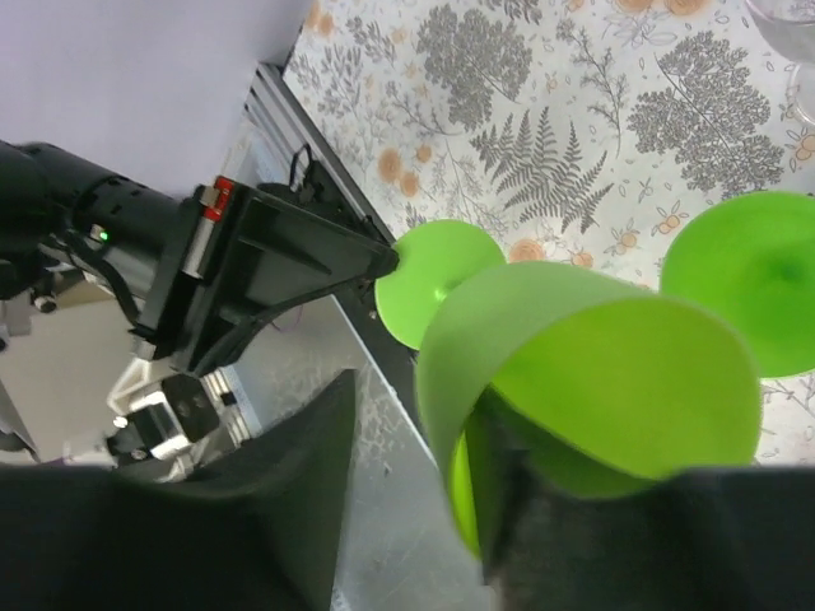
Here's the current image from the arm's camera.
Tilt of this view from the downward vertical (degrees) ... 45
